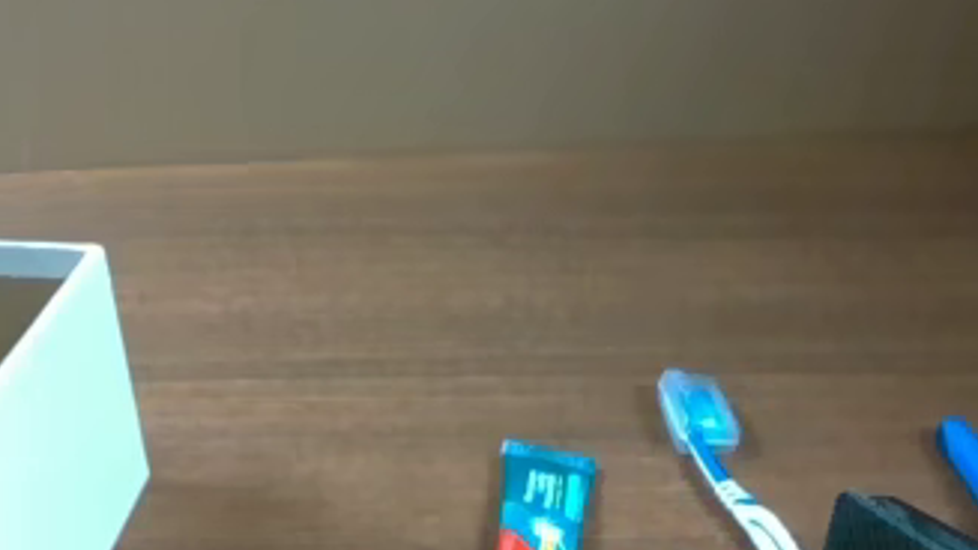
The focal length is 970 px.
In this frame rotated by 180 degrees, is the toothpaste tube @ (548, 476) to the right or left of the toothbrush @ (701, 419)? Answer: right
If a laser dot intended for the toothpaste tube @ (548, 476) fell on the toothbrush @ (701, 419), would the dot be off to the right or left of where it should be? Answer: right
